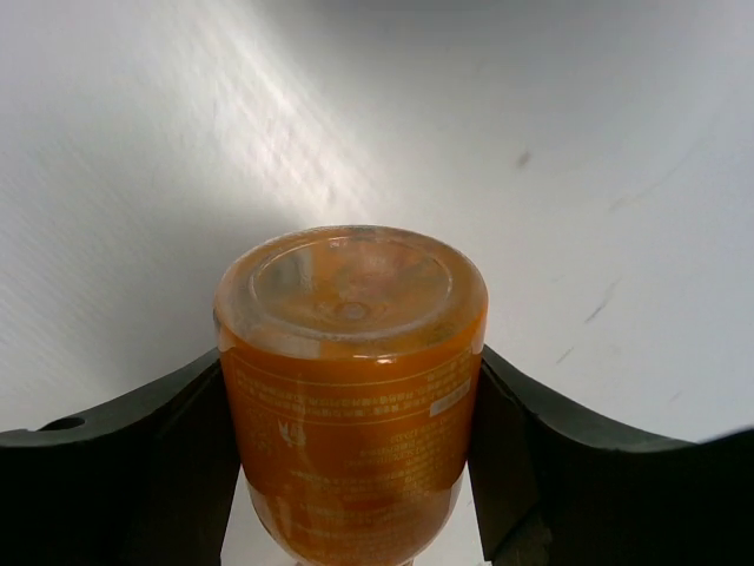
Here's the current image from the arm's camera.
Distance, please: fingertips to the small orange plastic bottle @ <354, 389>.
The fingertips are 6.3 cm from the small orange plastic bottle @ <354, 389>.
